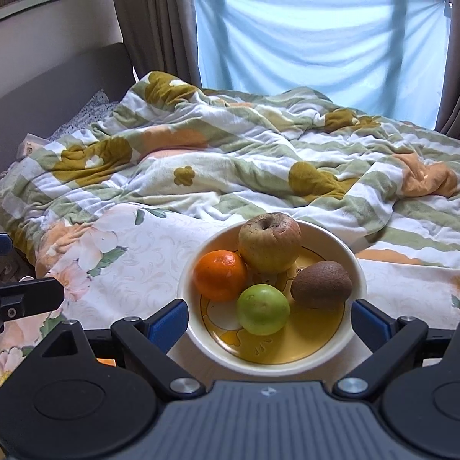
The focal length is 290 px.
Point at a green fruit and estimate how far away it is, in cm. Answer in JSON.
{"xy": [262, 308], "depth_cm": 25.7}
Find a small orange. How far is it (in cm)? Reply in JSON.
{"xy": [220, 273], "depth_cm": 28.6}
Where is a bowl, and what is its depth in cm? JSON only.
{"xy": [320, 242], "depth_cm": 34.5}
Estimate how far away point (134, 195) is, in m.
0.761
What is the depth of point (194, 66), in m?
1.313
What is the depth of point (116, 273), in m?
0.351
